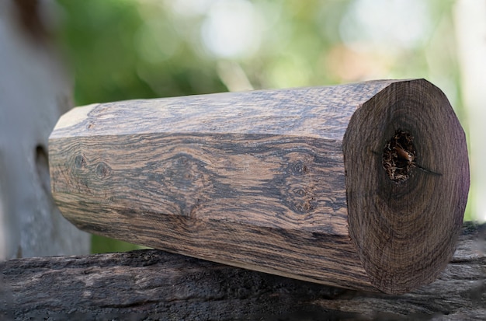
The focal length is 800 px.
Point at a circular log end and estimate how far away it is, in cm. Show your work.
Pixel: (405, 183)
Endpoints: (402, 292), (408, 81)
Span in the image = sqrt((408 - 402)^2 + (292 - 81)^2) = 211 px
Real span: about 18.3 cm
Distance from the camera = focal length * real span / span in the image = 800 * 18.3 / 211 = 69.4 cm
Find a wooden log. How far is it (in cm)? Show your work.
Pixel: (276, 179)
Endpoints: (50, 164), (466, 192)
Span in the image = sqrt((466 - 50)^2 + (192 - 164)^2) = 417 px
Real span: about 36.7 cm
Distance from the camera = focal length * real span / span in the image = 800 * 36.7 / 417 = 70.4 cm
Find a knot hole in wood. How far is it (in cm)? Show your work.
Pixel: (399, 156)
Endpoints: (397, 182), (401, 130)
Span in the image = sqrt((401 - 397)^2 + (182 - 130)^2) = 52 px
Real span: about 4.5 cm
Distance from the camera = focal length * real span / span in the image = 800 * 4.5 / 52 = 69.2 cm
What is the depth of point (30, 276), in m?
0.812
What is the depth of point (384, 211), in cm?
67.6
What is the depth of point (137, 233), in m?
0.844
